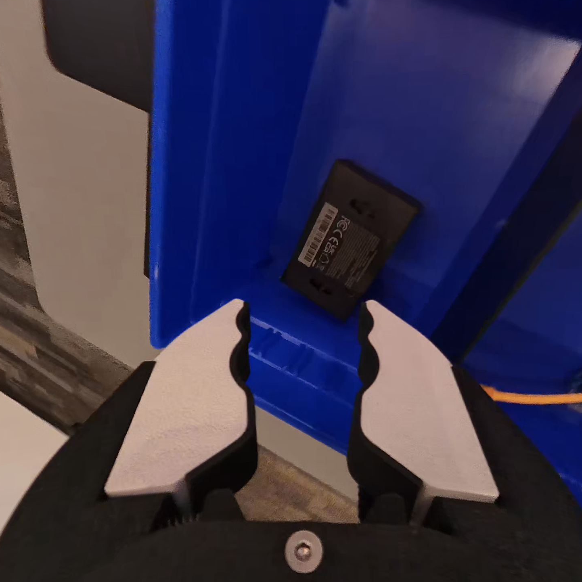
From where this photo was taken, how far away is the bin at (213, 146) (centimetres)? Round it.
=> 15
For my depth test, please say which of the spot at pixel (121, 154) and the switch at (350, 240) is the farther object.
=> spot at pixel (121, 154)
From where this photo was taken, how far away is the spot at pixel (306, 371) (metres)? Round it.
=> 0.18
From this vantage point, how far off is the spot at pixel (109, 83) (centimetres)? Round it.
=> 26
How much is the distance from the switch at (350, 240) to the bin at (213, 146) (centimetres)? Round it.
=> 9
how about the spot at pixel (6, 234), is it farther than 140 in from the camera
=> no
